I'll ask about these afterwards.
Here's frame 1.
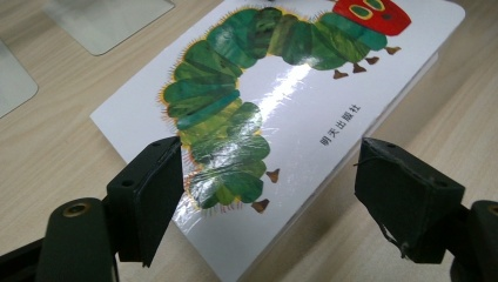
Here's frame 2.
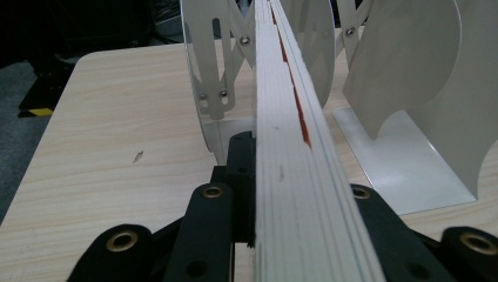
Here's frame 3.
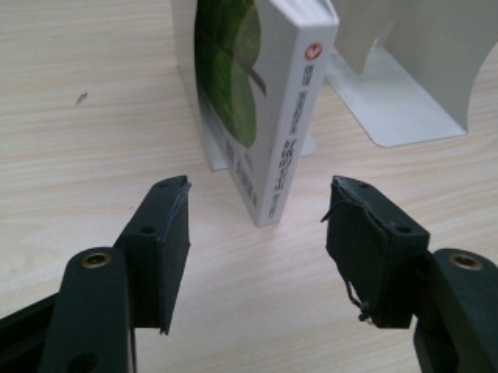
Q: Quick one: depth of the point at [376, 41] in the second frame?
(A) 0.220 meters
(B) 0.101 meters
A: A
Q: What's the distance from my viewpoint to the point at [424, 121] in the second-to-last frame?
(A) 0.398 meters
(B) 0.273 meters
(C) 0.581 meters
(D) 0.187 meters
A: B
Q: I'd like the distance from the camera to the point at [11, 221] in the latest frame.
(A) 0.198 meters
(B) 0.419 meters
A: A
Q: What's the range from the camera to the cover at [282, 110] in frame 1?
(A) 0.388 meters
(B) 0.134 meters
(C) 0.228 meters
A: B
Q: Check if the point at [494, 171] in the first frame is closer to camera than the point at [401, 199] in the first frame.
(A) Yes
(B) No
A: B
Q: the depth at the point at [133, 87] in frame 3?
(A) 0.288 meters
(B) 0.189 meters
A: A
